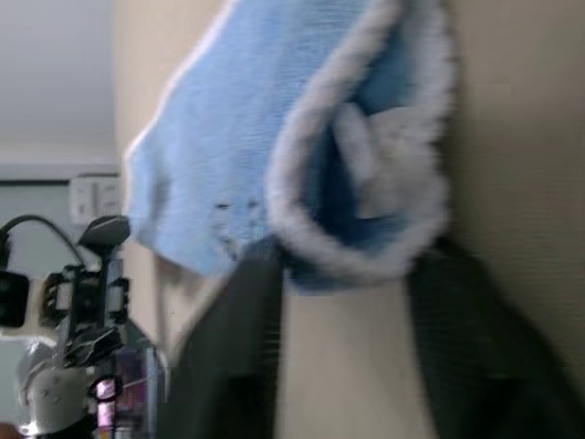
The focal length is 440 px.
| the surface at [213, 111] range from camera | 6.6 inches |
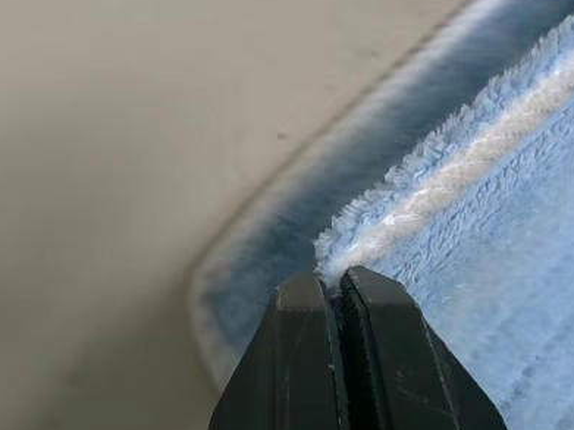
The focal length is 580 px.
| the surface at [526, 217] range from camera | 5.2 inches |
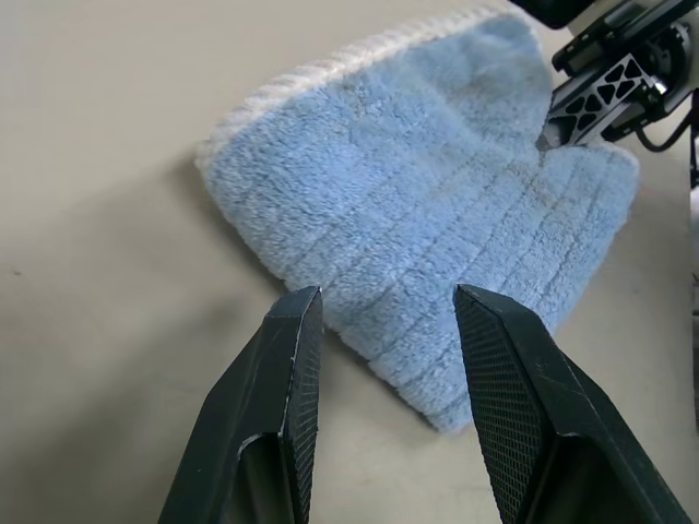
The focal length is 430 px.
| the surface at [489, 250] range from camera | 5.8 inches |
